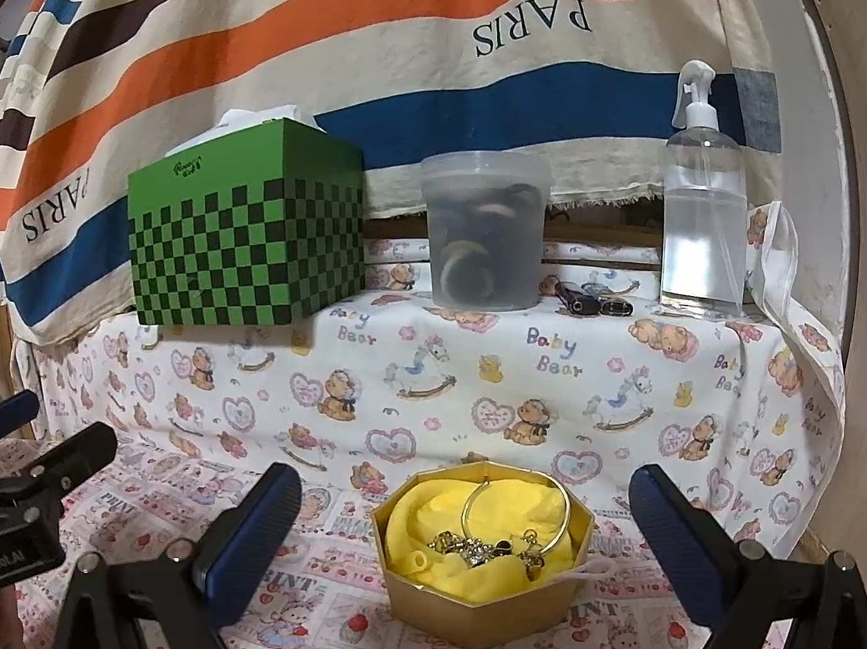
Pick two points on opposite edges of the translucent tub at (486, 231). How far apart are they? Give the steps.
Actual size ≈ 7.8 cm
Opposite edges: (427, 231), (543, 231)
Size in pixels = 543 − 427 = 116 px
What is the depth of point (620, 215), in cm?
36.7
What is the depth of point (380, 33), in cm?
24.7
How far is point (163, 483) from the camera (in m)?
0.25
